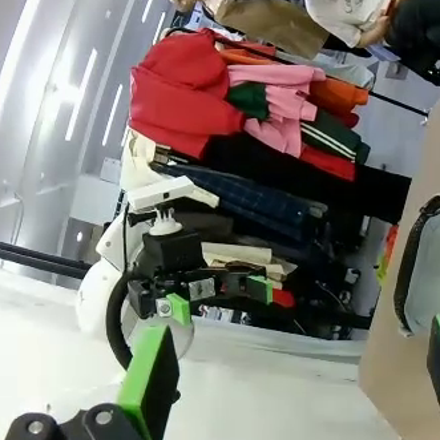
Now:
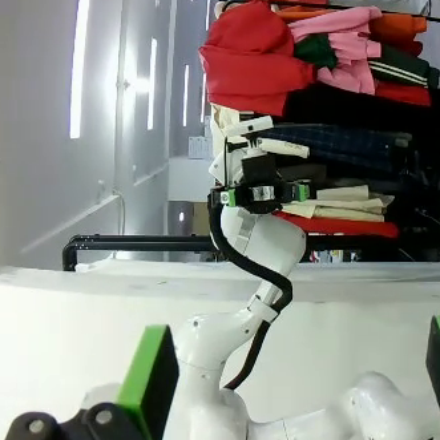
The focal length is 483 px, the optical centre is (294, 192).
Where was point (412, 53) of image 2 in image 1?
[347, 124]
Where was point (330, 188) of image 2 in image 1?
[232, 243]
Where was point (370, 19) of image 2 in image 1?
[312, 80]
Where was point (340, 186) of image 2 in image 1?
[244, 244]
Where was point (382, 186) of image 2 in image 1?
[286, 252]
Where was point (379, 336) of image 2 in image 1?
[255, 406]
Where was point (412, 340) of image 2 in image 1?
[289, 416]
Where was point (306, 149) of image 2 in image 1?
[216, 198]
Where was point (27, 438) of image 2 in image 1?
on the gripper
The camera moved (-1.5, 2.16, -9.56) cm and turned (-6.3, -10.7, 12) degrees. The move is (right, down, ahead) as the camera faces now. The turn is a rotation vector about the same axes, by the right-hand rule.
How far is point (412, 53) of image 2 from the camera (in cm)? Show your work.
Same point in image 1: (347, 124)
Lens distortion: too large to triangulate
Depth by eye ≈ 194.5 cm
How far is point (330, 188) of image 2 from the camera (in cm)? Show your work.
Same point in image 1: (232, 243)
Lens distortion: small
Without the rotation = (232, 243) rotated by (6.3, 10.7, -12) degrees = (328, 192)
Parallax in y = 192 − 188 = 4 px, too small to triangulate
Depth by eye ≈ 196.6 cm
